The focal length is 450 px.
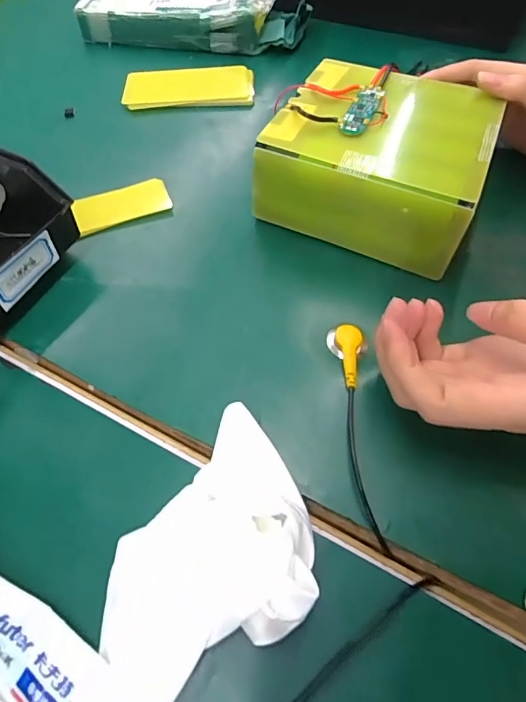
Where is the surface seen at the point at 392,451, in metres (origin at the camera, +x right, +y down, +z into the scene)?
(0.066, 0.046, 0.267)

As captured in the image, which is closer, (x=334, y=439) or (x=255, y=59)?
(x=334, y=439)

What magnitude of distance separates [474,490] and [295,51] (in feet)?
1.632

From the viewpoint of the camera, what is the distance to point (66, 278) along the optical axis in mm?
311

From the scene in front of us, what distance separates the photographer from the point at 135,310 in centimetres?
30.0

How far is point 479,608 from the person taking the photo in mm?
238

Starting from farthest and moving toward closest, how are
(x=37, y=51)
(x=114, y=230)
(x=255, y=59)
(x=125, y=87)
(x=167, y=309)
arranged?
(x=37, y=51) > (x=255, y=59) > (x=125, y=87) > (x=114, y=230) > (x=167, y=309)

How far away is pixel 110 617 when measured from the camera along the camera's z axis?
22.1 cm

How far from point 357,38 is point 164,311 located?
1.588 ft

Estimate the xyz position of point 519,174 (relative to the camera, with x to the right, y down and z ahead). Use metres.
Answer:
(0.212, -0.153, 0.378)

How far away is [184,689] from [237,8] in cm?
58.0

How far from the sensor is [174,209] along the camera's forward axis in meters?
0.357

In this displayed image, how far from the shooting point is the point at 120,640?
8.54 inches

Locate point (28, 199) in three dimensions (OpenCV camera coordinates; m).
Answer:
(-0.187, -0.121, 0.318)

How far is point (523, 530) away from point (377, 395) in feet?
0.273

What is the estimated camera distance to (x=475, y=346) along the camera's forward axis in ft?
0.899

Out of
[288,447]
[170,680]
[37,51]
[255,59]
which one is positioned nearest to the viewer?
[170,680]

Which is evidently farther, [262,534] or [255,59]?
[255,59]

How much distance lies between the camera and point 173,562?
0.740 ft

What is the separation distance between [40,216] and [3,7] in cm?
62.2

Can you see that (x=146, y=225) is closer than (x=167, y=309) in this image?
No

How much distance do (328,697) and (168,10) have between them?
622 mm

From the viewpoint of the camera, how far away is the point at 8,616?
0.700ft
